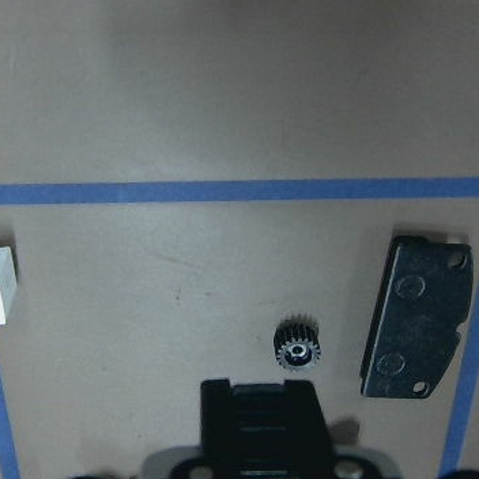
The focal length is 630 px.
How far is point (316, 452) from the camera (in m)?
0.122
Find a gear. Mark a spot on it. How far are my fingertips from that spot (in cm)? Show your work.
Where the fingertips would meet: pixel (256, 419), depth ≈ 16.0 cm
Gear: pixel (295, 343), depth ≈ 30.1 cm
Ahead = object depth − fingertip depth = 30.1 − 16.0 = 14.1 cm
Right of the fingertips ≈ 3.0 cm
Down from the fingertips ≈ 1.4 cm
Total distance = √(ahead² + right² + down²) = √(14.1² + 3.0² + 1.4²) = 14.5 cm
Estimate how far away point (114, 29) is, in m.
0.246
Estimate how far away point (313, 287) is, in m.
0.300
